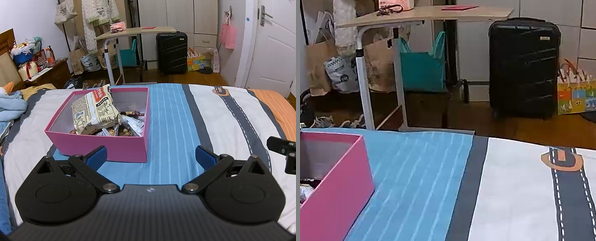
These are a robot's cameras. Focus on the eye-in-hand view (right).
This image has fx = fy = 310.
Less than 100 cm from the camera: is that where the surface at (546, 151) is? Yes.
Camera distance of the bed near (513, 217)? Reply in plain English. The bed near (513, 217) sits about 43.6 cm away.
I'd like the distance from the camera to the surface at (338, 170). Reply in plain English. Approximately 41.6 cm.
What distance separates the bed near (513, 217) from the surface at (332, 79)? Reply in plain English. It comes to 160.5 cm.
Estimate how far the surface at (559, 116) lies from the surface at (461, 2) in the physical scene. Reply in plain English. It comes to 86.2 cm.
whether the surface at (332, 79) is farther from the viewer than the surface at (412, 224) Yes.
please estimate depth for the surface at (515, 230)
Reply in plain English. Roughly 40.7 cm from the viewpoint.
